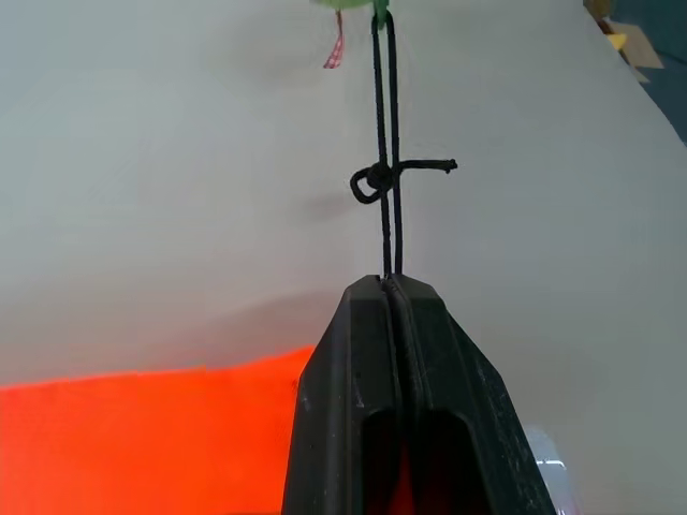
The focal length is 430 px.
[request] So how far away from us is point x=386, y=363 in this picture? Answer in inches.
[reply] About 2.6 in.
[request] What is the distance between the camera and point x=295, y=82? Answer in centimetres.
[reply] About 17.4 cm.
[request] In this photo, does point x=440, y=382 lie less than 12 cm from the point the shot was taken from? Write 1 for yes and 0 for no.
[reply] 1
